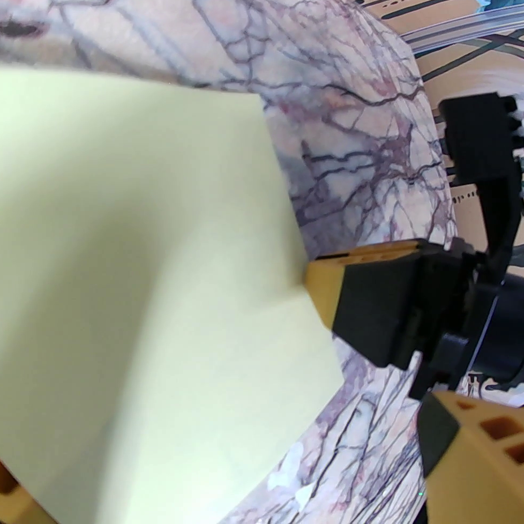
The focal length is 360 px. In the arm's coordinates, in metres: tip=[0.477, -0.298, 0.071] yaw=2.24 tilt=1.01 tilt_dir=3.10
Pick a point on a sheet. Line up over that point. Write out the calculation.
Sheet: pixel (130, 275)
Going straight down, the gripper lands at: (155, 376)
Offset right in the image ≈ -0.013 m
Offset up in the image ≈ 0.040 m
Image right, in the arm's axes = (cos(yaw), sin(yaw)) = (cos(2.24), sin(2.24)) = (-0.620, 0.784)
Image up, in the arm's axes = (-sin(yaw), cos(yaw)) = (-0.784, -0.620)
Move = offset right * image right + offset up * image up = -0.013 * (-0.620, 0.784) + 0.040 * (-0.784, -0.620) = (-0.023, -0.035) m
Goal = tip + move = (0.477, -0.298) + (-0.023, -0.035) = (0.454, -0.333) m
Distance to move = sqrt((-0.023)^2 + (-0.035)^2) = 0.042 m
Already lined up (within 0.02 m)? 0.042 >= 0.02, so no
